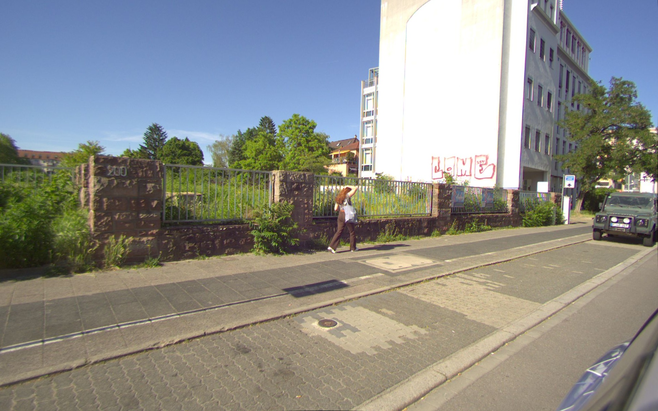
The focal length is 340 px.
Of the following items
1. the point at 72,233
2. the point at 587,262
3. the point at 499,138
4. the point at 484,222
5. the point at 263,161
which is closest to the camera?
the point at 72,233

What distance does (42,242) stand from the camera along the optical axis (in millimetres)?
5217

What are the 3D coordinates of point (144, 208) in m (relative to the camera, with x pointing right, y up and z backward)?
(-3.18, -0.12, -6.01)

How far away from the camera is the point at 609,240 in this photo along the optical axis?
13113 mm

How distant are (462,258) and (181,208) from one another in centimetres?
675

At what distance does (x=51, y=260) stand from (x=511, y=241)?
1196 cm

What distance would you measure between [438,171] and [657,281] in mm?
23230

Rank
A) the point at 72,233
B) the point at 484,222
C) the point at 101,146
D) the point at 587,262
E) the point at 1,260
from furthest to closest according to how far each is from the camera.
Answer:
1. the point at 101,146
2. the point at 484,222
3. the point at 587,262
4. the point at 72,233
5. the point at 1,260

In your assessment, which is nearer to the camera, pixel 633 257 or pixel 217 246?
pixel 217 246

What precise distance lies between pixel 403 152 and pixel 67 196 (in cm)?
2834

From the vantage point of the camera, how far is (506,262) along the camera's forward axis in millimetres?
8026

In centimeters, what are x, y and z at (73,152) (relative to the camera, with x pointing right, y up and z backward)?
(-1727, 327, -2342)

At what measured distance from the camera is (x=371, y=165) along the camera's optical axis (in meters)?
46.4

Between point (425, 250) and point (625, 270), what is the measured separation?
4.49 metres

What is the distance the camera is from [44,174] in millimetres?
8574

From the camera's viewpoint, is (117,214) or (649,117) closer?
(117,214)

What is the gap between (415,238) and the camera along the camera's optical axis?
11.0 meters

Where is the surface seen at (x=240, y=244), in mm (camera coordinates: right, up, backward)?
(-1798, -886, -7237)

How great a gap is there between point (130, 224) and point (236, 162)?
197 feet

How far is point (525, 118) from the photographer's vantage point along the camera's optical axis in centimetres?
2543

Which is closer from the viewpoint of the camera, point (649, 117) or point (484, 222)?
point (484, 222)

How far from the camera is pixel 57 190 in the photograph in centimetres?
830

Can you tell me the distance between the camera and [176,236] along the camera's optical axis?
250 inches
